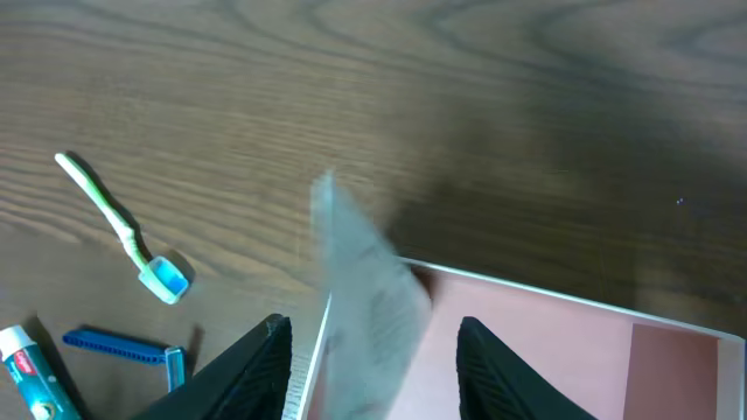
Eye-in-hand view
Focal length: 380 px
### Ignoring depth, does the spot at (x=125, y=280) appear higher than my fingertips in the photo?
Yes.

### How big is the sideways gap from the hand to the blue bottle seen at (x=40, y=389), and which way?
25.5 cm to the left.

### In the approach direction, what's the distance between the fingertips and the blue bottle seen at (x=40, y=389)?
13.2 cm.

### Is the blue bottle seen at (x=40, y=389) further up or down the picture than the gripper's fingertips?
Down.

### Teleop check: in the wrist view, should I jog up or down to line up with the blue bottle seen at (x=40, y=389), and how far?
17.6 cm down.

